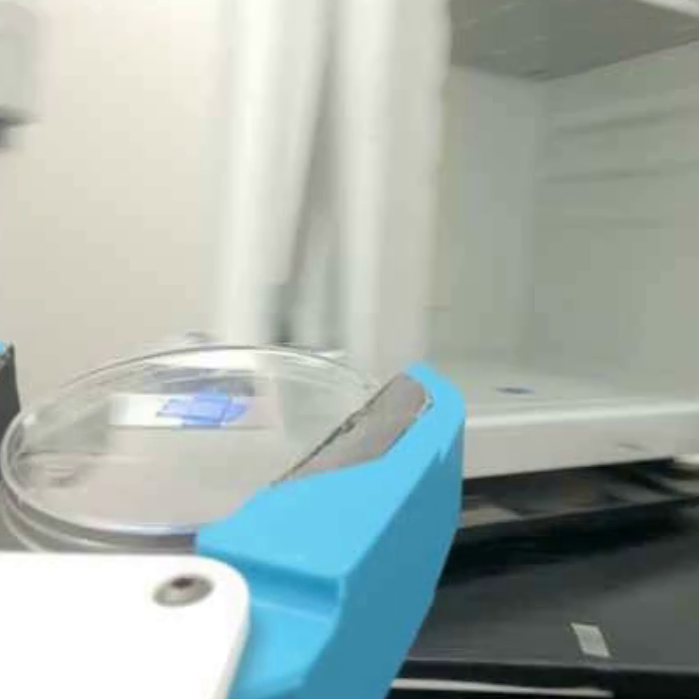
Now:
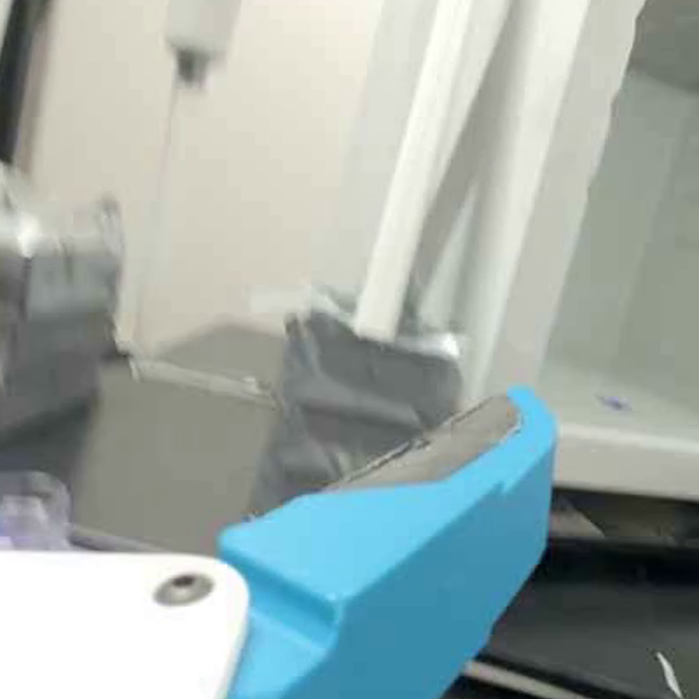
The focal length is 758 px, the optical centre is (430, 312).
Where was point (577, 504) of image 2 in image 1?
[489, 493]
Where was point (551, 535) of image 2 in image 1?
[465, 525]
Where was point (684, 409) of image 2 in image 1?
[584, 380]
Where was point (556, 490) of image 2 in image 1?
[466, 481]
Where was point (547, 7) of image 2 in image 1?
[356, 13]
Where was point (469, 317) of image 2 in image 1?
[343, 330]
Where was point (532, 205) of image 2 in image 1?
[378, 207]
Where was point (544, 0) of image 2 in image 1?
[352, 7]
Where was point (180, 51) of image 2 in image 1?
out of view
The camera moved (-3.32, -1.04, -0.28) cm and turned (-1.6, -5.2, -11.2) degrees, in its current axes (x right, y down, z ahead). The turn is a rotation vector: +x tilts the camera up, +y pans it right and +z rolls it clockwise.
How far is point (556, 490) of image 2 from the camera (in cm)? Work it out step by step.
In image 1: (466, 481)
Lens distortion: small
Corrected for the turn = (466, 481) rotated by (1.6, 5.2, 11.2) degrees = (503, 471)
Parallax in x = 503 - 556 = -53 px
Pixels from centre = 503 - 430 = 73 px
Depth = (focal length * move right - pixels from centre * move ahead) / parallax = (758 * (-3.32) - 73 * (-0.28)) / (-53) = (-2516.56 - (-20.44)) / (-53) = -2496.12 / (-53) = 47.1 cm
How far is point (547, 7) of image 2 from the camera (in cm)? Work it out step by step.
In image 1: (356, 13)
Lens distortion: small
Corrected for the turn = (356, 13) rotated by (1.6, 5.2, 11.2) degrees = (486, -13)
Parallax in x = 486 - 547 = -61 px
Pixels from centre = 486 - 430 = 56 px
Depth = (focal length * move right - pixels from centre * move ahead) / parallax = (758 * (-3.32) - 56 * (-0.28)) / (-61) = (-2516.56 - (-15.68)) / (-61) = -2500.88 / (-61) = 41.0 cm
